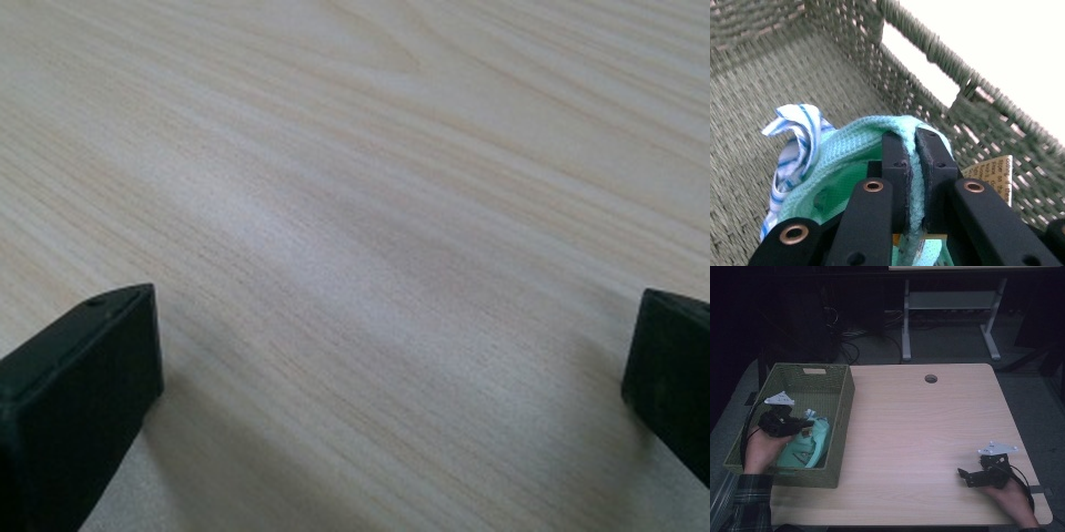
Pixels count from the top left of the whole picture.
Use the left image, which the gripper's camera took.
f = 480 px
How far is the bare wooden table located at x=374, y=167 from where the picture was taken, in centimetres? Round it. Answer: About 12 centimetres
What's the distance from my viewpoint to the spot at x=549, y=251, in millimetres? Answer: About 112 millimetres
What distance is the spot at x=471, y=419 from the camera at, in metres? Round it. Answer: About 0.09 metres
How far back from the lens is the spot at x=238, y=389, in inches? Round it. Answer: About 4 inches
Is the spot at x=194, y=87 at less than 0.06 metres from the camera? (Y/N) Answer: N
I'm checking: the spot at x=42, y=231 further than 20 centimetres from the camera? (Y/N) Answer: N
